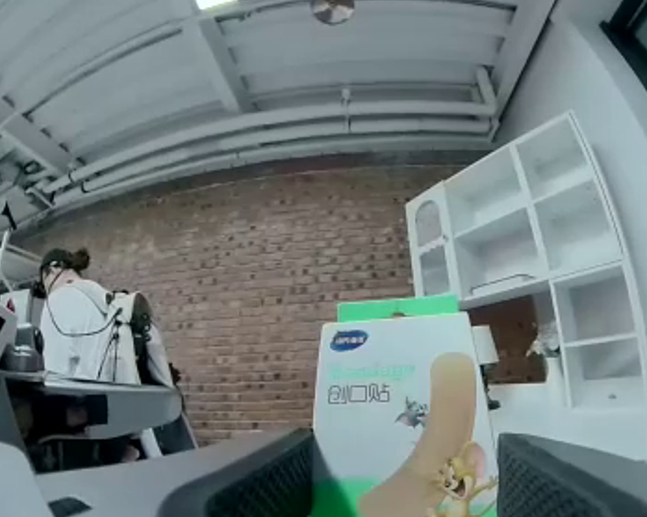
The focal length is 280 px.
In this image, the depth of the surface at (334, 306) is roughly 1.74 m.
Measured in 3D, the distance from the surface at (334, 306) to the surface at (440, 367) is 1.67 m.
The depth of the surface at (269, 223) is 2.03 m.
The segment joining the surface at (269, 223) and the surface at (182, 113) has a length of 1.19 m.
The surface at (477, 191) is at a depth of 1.37 m.
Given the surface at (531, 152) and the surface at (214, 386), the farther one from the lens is the surface at (214, 386).
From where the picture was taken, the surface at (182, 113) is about 2.16 m away.
